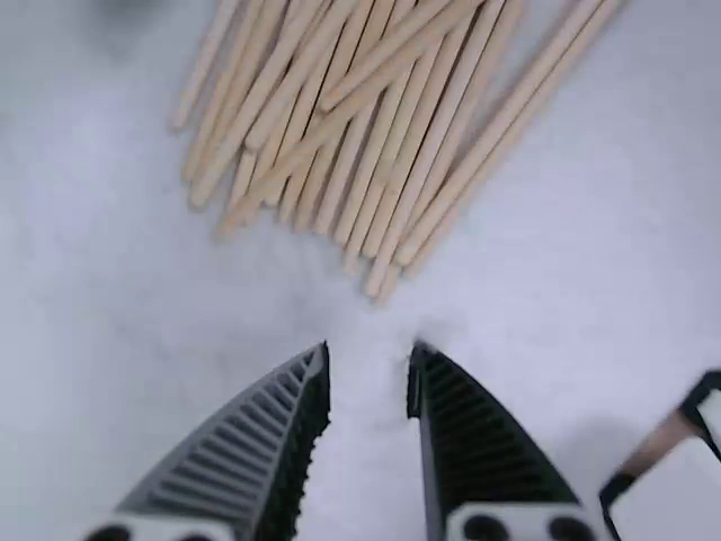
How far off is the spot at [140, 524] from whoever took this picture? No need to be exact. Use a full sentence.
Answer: From where the picture was taken, the spot at [140, 524] is about 7 cm away.
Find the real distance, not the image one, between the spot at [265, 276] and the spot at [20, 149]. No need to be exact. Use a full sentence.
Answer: The spot at [265, 276] and the spot at [20, 149] are 10 cm apart.
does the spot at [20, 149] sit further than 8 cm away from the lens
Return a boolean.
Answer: true
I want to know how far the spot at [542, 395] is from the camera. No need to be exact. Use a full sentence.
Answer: The depth of the spot at [542, 395] is 19 cm.
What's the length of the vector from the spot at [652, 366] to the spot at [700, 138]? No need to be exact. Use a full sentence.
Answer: Measured point to point, the spot at [652, 366] and the spot at [700, 138] are 8 cm apart.
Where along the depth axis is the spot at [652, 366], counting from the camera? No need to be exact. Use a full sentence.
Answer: The distance from the camera to the spot at [652, 366] is 18 cm.
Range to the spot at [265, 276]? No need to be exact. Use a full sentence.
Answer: From where the picture was taken, the spot at [265, 276] is about 19 cm away.
